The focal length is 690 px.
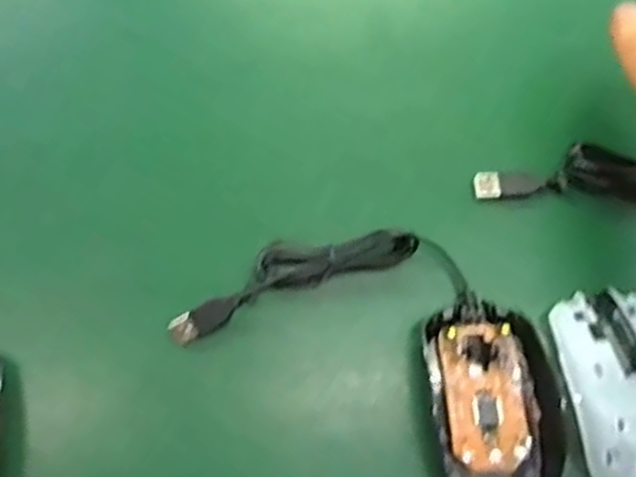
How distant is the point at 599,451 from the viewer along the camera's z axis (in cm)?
35.4

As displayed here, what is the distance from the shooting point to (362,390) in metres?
0.635

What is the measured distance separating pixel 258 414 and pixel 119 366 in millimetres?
132

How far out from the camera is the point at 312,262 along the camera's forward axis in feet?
1.199

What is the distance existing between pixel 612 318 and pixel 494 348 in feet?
0.209

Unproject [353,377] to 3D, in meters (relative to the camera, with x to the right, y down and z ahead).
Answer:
(0.029, 0.122, 0.636)

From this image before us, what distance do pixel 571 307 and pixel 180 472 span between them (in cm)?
38.5

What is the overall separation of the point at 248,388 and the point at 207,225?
150 mm

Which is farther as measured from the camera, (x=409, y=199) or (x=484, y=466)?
(x=409, y=199)

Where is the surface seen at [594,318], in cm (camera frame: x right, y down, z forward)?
(13.8, 4.0, 37.6)

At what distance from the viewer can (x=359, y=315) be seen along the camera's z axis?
632mm

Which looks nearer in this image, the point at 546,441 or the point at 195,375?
the point at 546,441

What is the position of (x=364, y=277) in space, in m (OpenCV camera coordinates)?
(0.039, 0.034, 0.625)

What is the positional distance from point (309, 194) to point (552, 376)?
30.1 centimetres

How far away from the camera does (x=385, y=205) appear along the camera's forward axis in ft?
2.055

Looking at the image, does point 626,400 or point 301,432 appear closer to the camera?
point 626,400

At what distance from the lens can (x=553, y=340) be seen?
37.3cm

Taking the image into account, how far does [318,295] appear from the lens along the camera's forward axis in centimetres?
63.1

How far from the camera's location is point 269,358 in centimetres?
63.1

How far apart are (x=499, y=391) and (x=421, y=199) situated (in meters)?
0.278

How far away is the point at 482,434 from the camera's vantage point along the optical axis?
35.8 centimetres
